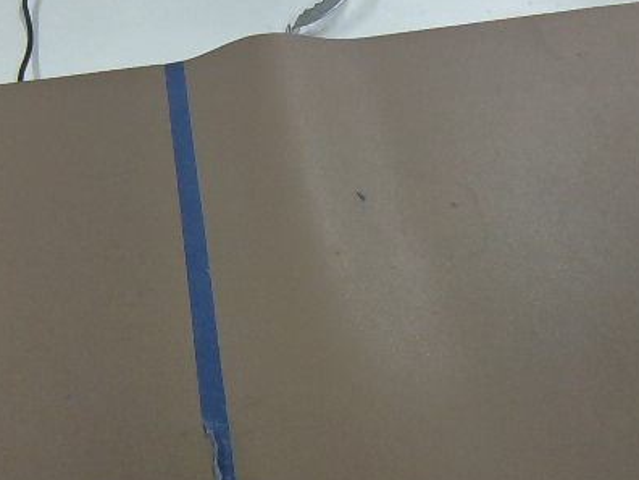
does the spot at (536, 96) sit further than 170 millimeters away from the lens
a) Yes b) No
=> a) Yes
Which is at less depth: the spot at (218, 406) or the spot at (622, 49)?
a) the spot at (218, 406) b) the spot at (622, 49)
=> a) the spot at (218, 406)
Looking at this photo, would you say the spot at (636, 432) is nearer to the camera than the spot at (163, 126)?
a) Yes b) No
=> a) Yes
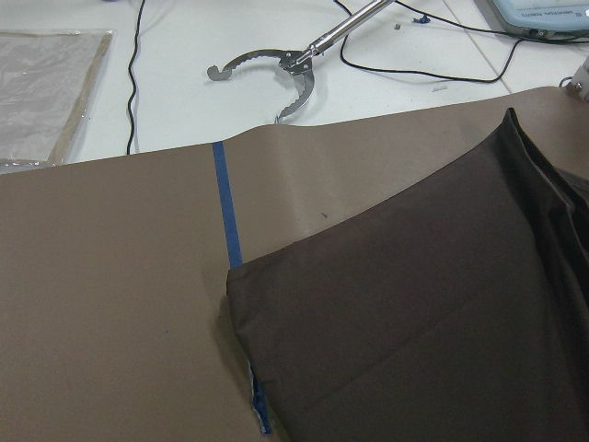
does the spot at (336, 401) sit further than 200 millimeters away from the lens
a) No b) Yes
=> b) Yes
